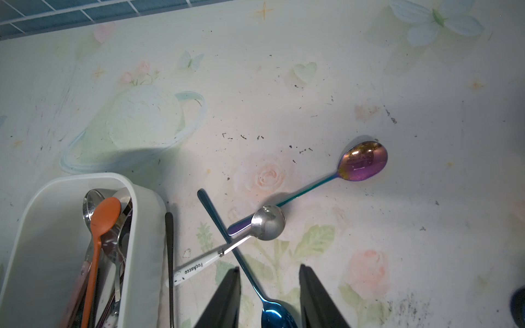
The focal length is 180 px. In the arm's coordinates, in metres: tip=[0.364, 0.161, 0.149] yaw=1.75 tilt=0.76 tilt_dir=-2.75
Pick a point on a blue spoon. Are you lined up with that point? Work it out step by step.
Blue spoon: pixel (277, 315)
Going straight down, the gripper lands at: (287, 245)
Offset right in the picture ≈ -0.012 m
Offset up in the picture ≈ -0.069 m
Picture right, in the arm's axes = (cos(yaw), sin(yaw)) = (cos(1.75), sin(1.75)) = (-0.178, 0.984)
Picture up, in the arm's axes = (-sin(yaw), cos(yaw)) = (-0.984, -0.178)
Move = offset right × picture right + offset up × picture up = -0.012 × (-0.178, 0.984) + (-0.069) × (-0.984, -0.178) = (0.070, 0.000) m
New position = tip + move = (0.364, 0.161) + (0.070, 0.000) = (0.434, 0.161) m
Length of the move = √(0.070² + 0.000²) = 0.070 m
Lined up (within 0.02 m)? 0.070 ≥ 0.02, so no
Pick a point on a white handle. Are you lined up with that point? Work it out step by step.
White handle: pixel (196, 267)
Going straight down, the gripper lands at: (287, 245)
Offset right in the picture ≈ -0.119 m
Offset up in the picture ≈ -0.027 m
Picture right, in the arm's axes = (cos(yaw), sin(yaw)) = (cos(1.75), sin(1.75)) = (-0.178, 0.984)
Picture up, in the arm's axes = (-sin(yaw), cos(yaw)) = (-0.984, -0.178)
Move = offset right × picture right + offset up × picture up = -0.119 × (-0.178, 0.984) + (-0.027) × (-0.984, -0.178) = (0.048, -0.112) m
New position = tip + move = (0.364, 0.161) + (0.048, -0.112) = (0.412, 0.049) m
Length of the move = √(0.048² + (-0.112)²) = 0.122 m
Lined up (within 0.02 m)? 0.122 ≥ 0.02, so no
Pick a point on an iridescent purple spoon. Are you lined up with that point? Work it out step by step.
Iridescent purple spoon: pixel (364, 160)
Going straight down, the gripper lands at: (287, 245)
Offset right in the picture ≈ 0.094 m
Offset up in the picture ≈ 0.091 m
Picture right, in the arm's axes = (cos(yaw), sin(yaw)) = (cos(1.75), sin(1.75)) = (-0.178, 0.984)
Picture up, in the arm's axes = (-sin(yaw), cos(yaw)) = (-0.984, -0.178)
Move = offset right × picture right + offset up × picture up = 0.094 × (-0.178, 0.984) + 0.091 × (-0.984, -0.178) = (-0.106, 0.076) m
New position = tip + move = (0.364, 0.161) + (-0.106, 0.076) = (0.258, 0.237) m
Length of the move = √((-0.106)² + 0.076²) = 0.130 m
Lined up (within 0.02 m)? 0.130 ≥ 0.02, so no
